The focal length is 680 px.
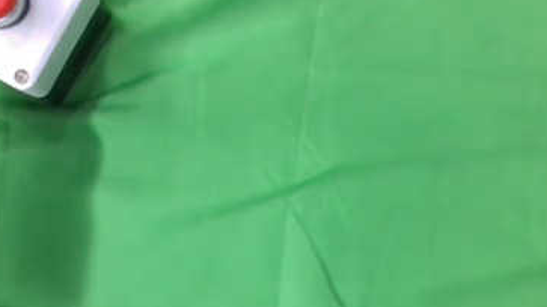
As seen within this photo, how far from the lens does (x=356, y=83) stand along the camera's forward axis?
0.427m

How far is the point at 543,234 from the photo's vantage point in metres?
0.426

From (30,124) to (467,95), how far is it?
270 mm

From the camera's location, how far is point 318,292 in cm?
41.6

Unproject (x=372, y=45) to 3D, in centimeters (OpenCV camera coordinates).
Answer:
(6.1, -6.6, 42.9)

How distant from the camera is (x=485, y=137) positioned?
0.429 m

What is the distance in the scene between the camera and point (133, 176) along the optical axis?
16.33 inches

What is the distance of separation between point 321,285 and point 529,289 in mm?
127

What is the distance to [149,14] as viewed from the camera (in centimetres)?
42.1

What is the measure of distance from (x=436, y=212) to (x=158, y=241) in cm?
17.1

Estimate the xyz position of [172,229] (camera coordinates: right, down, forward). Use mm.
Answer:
(-62, 47, 414)

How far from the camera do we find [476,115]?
0.430 m

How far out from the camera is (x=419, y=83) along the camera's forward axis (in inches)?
16.90

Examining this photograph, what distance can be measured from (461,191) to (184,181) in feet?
0.560

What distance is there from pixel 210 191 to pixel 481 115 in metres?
0.174

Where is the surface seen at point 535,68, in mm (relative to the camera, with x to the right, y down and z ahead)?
(161, -52, 434)

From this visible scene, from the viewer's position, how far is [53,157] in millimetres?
413

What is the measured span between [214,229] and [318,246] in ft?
0.213
